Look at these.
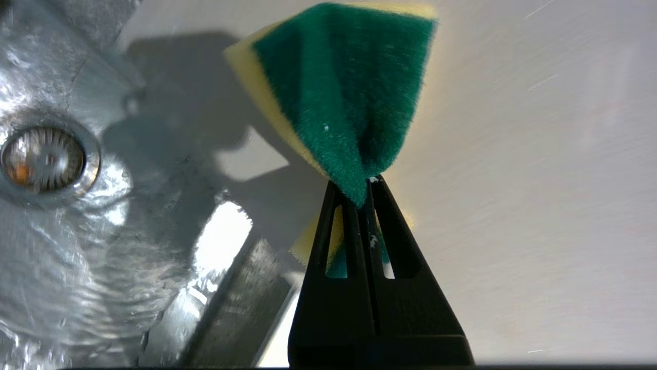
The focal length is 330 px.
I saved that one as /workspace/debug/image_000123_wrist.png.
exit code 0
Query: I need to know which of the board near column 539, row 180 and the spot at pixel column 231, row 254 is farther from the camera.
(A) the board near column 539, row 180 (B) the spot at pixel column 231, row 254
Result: B
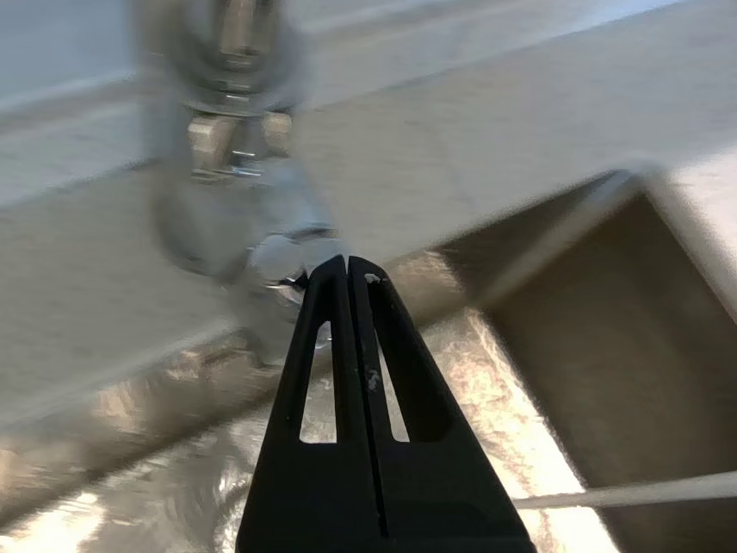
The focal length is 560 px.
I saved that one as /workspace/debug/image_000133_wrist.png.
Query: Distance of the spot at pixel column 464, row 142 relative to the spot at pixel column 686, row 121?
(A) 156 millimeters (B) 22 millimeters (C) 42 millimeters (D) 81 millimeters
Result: A
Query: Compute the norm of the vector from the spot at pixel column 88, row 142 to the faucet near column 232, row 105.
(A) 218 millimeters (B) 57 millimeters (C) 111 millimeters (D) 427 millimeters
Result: C
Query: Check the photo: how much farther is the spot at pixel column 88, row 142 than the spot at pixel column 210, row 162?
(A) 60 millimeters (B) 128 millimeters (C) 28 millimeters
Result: A
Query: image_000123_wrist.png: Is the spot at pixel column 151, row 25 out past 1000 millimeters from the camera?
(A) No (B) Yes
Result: A
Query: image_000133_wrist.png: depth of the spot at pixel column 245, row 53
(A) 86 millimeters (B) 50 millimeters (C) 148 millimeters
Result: C
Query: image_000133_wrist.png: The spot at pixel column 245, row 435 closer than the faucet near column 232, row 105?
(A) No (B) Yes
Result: A
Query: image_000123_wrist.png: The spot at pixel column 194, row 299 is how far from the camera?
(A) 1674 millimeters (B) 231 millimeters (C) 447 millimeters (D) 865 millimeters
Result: C
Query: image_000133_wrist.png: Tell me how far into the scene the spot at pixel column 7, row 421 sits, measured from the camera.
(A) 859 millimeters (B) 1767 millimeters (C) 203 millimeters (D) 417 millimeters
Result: C
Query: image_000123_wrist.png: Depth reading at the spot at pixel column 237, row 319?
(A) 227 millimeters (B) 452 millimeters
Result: B
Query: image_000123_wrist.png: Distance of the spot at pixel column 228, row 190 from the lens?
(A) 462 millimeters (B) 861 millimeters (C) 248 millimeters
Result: A
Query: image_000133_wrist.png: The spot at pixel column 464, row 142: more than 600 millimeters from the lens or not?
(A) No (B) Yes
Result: A
